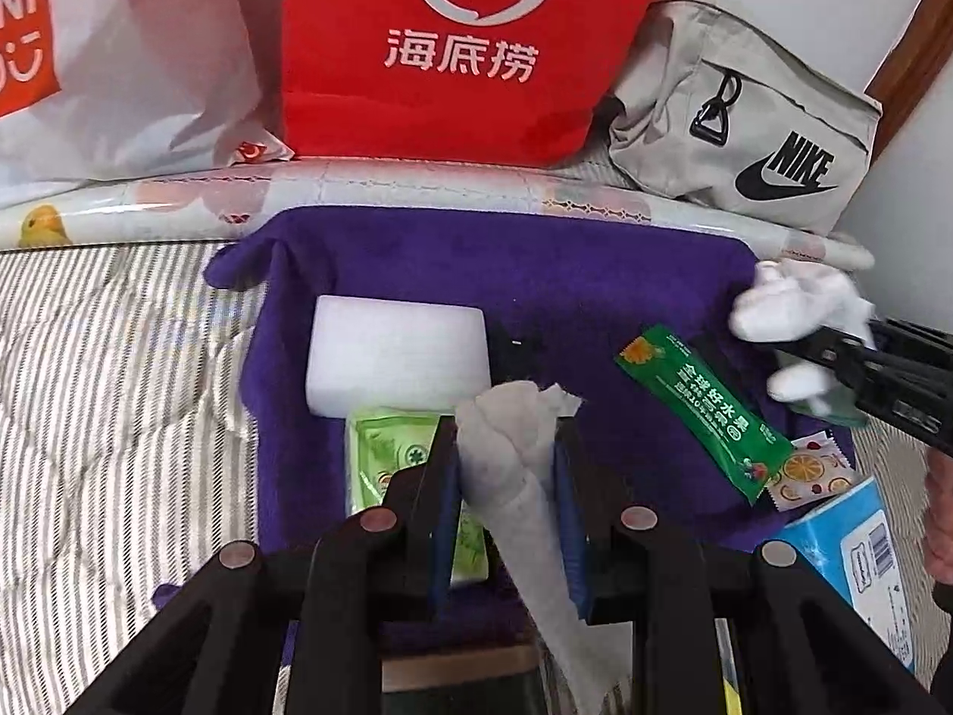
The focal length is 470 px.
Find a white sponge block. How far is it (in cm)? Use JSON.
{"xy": [375, 352], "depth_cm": 19.4}
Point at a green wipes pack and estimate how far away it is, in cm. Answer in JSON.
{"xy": [661, 362], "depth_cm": 27.2}
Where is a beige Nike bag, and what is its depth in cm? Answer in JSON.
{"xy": [724, 123], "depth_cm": 31.8}
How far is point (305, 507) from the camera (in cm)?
15.7
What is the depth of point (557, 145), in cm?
33.7
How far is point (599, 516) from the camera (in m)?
0.080
